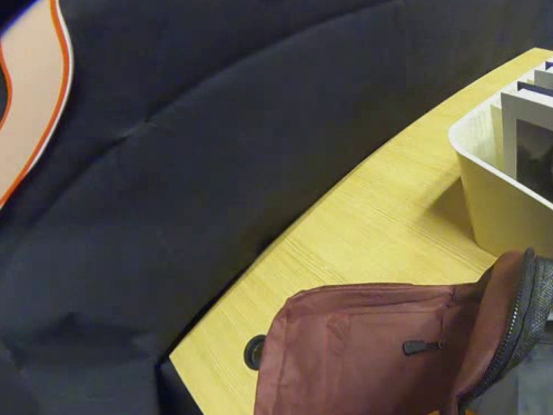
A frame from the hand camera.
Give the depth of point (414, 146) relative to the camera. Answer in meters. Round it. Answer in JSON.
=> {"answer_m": 0.58}
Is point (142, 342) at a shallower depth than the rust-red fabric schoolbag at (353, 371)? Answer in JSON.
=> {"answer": false}
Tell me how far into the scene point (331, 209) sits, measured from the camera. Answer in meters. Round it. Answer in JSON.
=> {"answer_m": 0.57}
